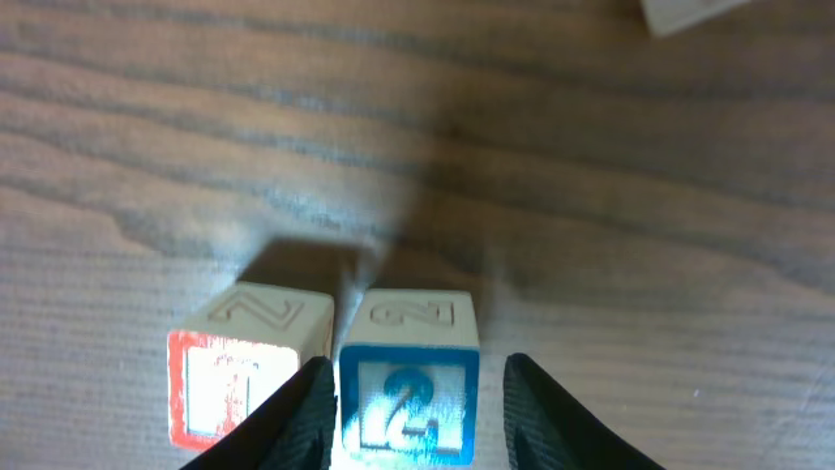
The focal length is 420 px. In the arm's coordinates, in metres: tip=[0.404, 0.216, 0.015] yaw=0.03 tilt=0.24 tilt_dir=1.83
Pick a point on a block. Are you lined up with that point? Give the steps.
Block: at (242, 345)
Going straight down, the gripper lands at: (412, 388)
Error right in the picture ~ -0.038 m
Error up in the picture ~ 0.010 m
Picture right, in the arm's axes = (cos(yaw), sin(yaw)) = (cos(0.03), sin(0.03)) = (1.000, 0.030)
Picture up, in the arm's axes = (-sin(yaw), cos(yaw)) = (-0.030, 1.000)
Move = error right * picture right + error up * picture up = -0.038 * (1.000, 0.030) + 0.010 * (-0.030, 1.000) = (-0.038, 0.009) m
New position = tip + move = (0.404, 0.216) + (-0.038, 0.009) = (0.366, 0.225) m
Distance to move = sqrt((-0.038)**2 + 0.009**2) = 0.039 m
Lined up (within 0.02 m)? 0.039 >= 0.02, so no
